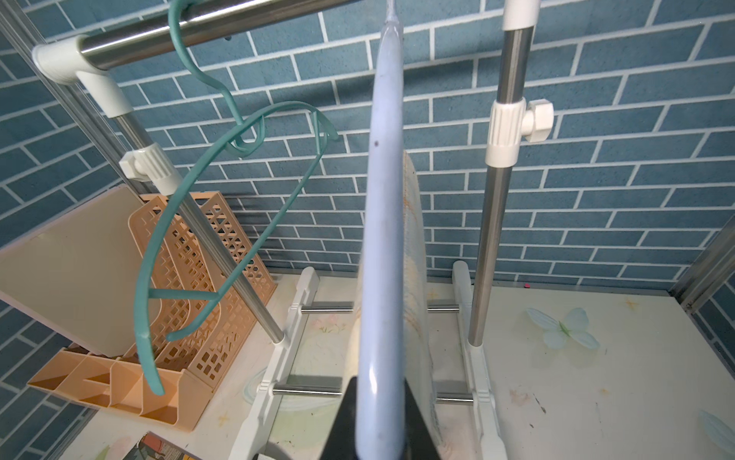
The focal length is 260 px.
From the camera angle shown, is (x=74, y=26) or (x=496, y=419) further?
(x=74, y=26)

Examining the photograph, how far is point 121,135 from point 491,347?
0.892 metres

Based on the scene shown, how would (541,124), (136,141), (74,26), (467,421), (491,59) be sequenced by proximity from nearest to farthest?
(541,124)
(136,141)
(491,59)
(467,421)
(74,26)

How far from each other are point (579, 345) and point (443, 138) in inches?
16.93

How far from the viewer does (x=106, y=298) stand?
492 mm

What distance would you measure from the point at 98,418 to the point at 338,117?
2.339 ft

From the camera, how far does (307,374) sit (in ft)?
1.662

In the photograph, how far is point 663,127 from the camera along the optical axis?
36.9cm

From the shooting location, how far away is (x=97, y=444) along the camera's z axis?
0.469 m

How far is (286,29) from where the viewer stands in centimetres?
38.9

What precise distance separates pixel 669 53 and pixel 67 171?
3.312ft

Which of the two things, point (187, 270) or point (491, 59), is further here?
point (187, 270)

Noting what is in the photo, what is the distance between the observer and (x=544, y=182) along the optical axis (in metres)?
0.453

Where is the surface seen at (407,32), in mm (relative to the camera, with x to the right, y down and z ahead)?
(50, -270, 363)

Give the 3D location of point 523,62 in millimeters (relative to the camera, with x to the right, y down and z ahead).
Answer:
(113, -122, 192)

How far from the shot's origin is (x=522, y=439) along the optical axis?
39.0 cm

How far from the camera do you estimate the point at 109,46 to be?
0.699 feet

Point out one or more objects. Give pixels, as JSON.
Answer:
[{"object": "hanger", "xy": [382, 239]}]
